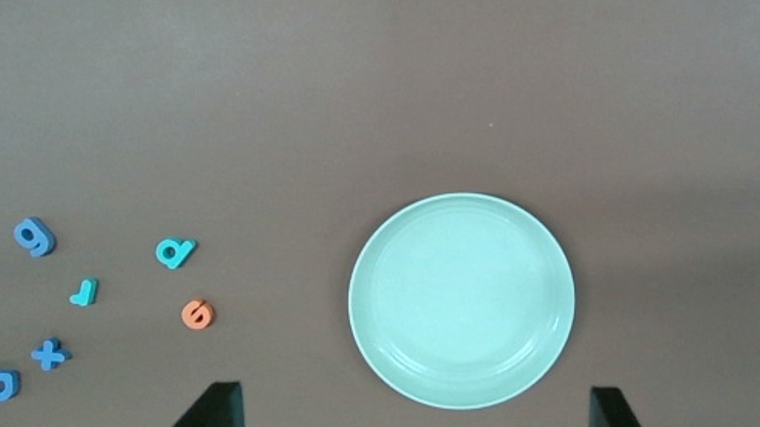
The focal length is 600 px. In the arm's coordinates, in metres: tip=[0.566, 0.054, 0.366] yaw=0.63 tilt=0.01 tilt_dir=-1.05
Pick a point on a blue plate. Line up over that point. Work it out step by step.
Blue plate: pixel (462, 281)
Going straight down, the gripper lands at: (445, 200)
Gap right in the image ≈ 0.014 m
Gap up in the image ≈ -0.076 m
Image right, in the arm's axes = (cos(yaw), sin(yaw)) = (cos(0.63), sin(0.63)) = (0.808, 0.589)
Image up, in the arm's axes = (-sin(yaw), cos(yaw)) = (-0.589, 0.808)
Move = gap right × image right + gap up × image up = 0.014 × (0.808, 0.589) + (-0.076) × (-0.589, 0.808) = (0.056, -0.053) m
Goal = tip + move = (0.566, 0.054) + (0.056, -0.053) = (0.622, 0.001) m
Length of the move = √(0.056² + (-0.053)²) = 0.077 m
Lined up to begin with (within 0.02 m)? 0.077 ≥ 0.02, so no
